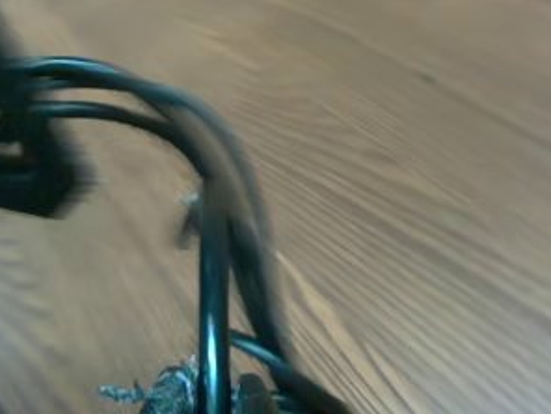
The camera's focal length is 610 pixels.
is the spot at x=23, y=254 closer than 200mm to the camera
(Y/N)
N
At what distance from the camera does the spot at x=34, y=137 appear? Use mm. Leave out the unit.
143
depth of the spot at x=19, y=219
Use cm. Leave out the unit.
51.3
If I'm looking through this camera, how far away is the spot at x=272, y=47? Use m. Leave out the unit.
0.619
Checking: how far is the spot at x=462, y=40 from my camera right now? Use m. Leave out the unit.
0.564
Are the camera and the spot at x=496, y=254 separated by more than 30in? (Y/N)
N
